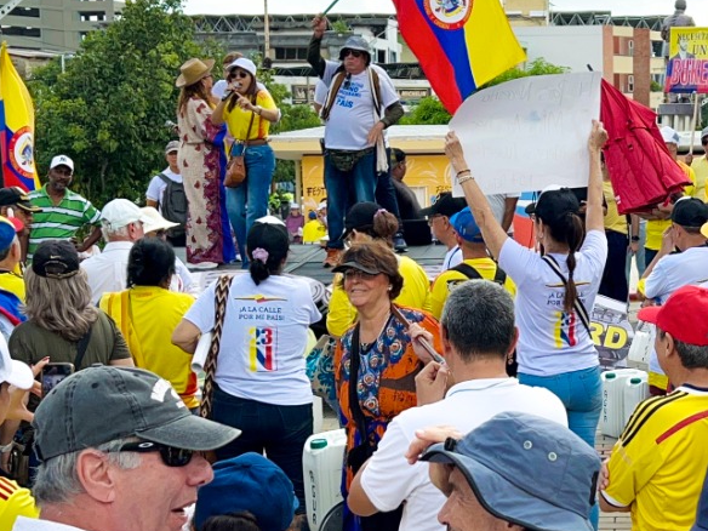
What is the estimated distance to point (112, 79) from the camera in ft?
117

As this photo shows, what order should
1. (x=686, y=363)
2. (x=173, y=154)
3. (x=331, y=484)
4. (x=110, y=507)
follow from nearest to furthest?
1. (x=110, y=507)
2. (x=686, y=363)
3. (x=331, y=484)
4. (x=173, y=154)

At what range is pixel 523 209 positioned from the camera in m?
8.37

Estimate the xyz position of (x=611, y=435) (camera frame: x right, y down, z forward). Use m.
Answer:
(1.57, 1.04, 8.68)

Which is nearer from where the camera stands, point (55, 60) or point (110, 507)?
point (110, 507)

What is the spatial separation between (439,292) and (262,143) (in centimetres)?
643

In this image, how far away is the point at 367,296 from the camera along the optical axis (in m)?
5.90

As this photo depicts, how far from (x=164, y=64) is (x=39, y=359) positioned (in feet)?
97.0

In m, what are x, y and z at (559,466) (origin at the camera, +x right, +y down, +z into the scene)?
(0.41, 0.41, 2.89)

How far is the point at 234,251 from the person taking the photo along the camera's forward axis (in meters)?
14.2

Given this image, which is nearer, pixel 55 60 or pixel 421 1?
pixel 421 1

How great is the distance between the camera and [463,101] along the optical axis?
755 centimetres

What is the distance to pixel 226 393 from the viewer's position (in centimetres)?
707

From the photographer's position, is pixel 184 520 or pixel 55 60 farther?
pixel 55 60

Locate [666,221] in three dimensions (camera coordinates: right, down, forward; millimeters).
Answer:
(2818, -403, 12863)

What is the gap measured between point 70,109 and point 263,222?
2936cm

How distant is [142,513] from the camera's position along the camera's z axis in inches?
113

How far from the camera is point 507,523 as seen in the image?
2.84 meters

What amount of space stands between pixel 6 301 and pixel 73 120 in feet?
93.8

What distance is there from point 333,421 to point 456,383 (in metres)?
7.23

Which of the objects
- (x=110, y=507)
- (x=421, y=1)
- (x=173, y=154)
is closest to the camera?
(x=110, y=507)

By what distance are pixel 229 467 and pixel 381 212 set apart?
4.44 m

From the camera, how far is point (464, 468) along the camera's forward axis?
2.87 meters
